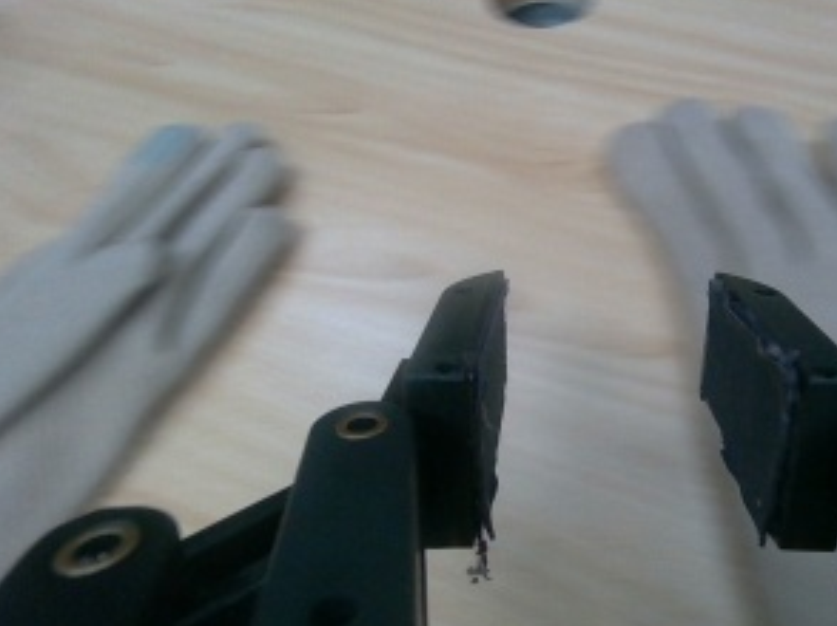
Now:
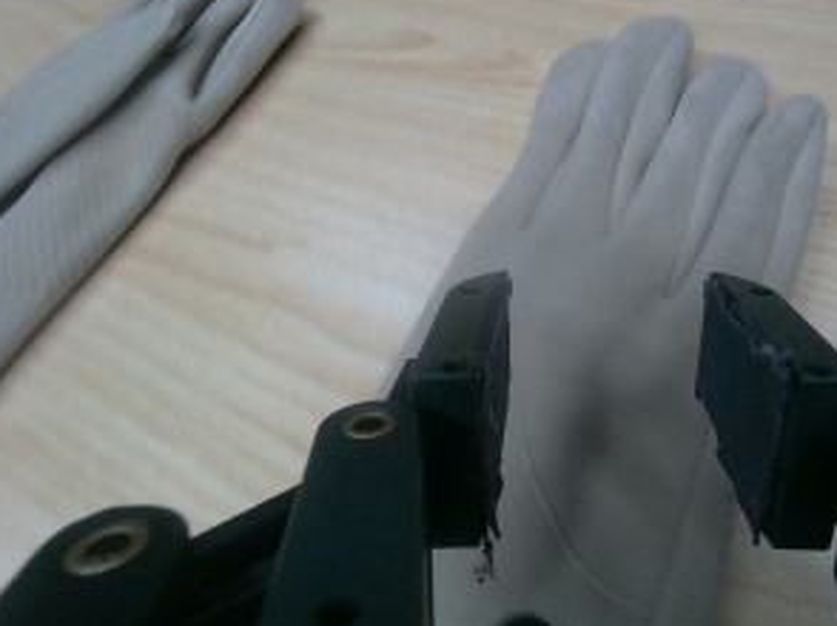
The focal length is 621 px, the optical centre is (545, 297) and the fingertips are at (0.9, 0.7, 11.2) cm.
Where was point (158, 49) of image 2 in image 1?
[124, 302]
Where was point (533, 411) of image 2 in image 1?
out of view
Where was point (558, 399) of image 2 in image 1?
out of view
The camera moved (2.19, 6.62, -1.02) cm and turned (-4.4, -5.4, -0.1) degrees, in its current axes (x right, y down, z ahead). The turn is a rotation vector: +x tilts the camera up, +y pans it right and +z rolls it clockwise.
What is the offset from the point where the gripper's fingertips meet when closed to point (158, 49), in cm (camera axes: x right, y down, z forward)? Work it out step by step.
In image 1: (124, 302)
Lens distortion: small
Without the rotation = (124, 302) rotated by (4.4, 5.4, 0.1) degrees = (204, 255)
Parallax in y = 255 - 49 = 206 px
Pixels from centre = 255 - 297 = -42 px
Depth = (focal length * move down - pixels from centre * move ahead) / parallax = (621 * 6.62 - (-42) * (-1.02)) / 206 = (4111.02 - 42.84) / 206 = 4068.18 / 206 = 19.7 cm
Right of the camera ≈ -12.4 cm
Down from the camera ≈ -8.0 cm
From the fingertips = (right, down, depth) - fingertips = (-12.4, -8.0, 19.7) - (0.9, 0.7, 11.2) = (-13.3, -8.7, 8.5) cm
Between the fingers? no
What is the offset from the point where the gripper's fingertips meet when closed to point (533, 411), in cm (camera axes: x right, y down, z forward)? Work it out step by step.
In image 1: out of view, so can't triangulate
Depth ≈ 12.4 cm
Right of the camera = (x - centre x) * depth / focal length = (533 - 545) * 12.4 / 621 = -0.2 cm
Down from the camera = (y - centre y) * depth / focal length = (411 - 297) * 12.4 / 621 = 2.3 cm
From the fingertips = (right, down, depth) - fingertips = (-0.2, 2.3, 12.4) - (0.9, 0.7, 11.2) = (-1.1, 1.6, 1.2) cm
Between the fingers? no
